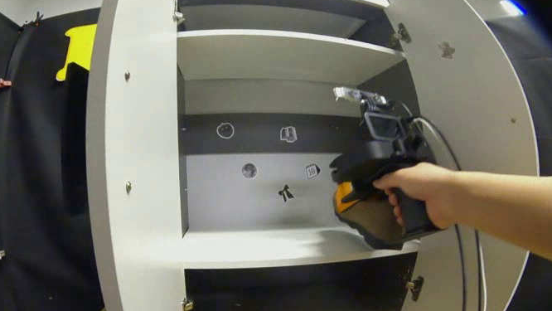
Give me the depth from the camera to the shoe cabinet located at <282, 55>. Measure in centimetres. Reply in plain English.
About 57.1 cm.

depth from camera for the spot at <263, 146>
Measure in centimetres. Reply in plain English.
Around 69.6 cm.

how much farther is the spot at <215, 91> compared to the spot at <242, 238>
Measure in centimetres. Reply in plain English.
It's 17.4 cm deeper.

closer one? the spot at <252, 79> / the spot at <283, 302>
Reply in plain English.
The spot at <283, 302> sits closer.

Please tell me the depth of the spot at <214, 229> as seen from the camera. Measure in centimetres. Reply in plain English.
The spot at <214, 229> sits about 60.3 cm away.

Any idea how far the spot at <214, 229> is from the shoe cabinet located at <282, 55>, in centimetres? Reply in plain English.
Close to 49.2 cm.

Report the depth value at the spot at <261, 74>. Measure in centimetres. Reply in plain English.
It's roughly 67.7 cm from the lens.

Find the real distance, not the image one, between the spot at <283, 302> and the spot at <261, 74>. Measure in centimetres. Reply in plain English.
Straight line: 64.6 cm.

